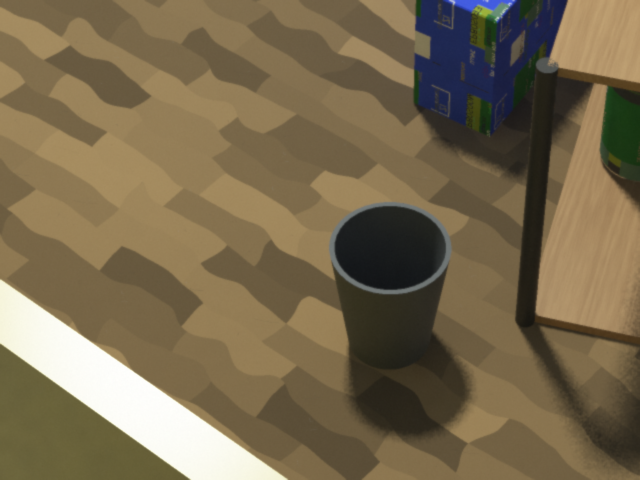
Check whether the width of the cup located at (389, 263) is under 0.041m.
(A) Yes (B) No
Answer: B
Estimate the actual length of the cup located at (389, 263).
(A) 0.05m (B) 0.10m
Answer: B
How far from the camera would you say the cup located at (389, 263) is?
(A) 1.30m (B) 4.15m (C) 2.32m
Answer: A
